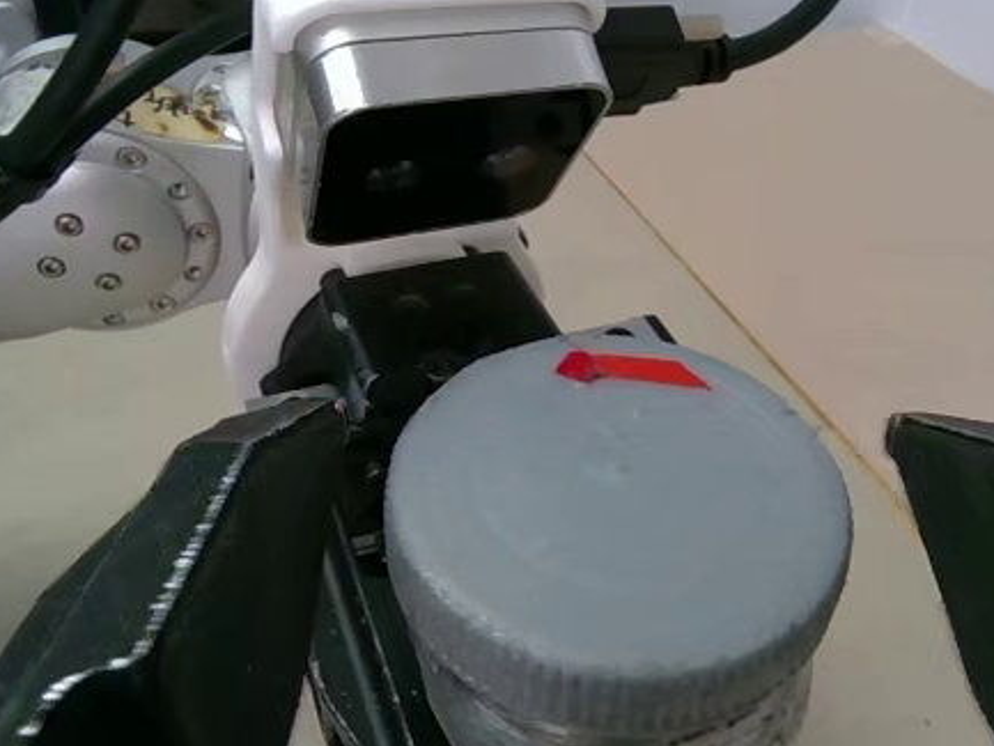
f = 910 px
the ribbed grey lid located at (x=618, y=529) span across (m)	0.045
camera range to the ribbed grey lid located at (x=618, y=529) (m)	0.085
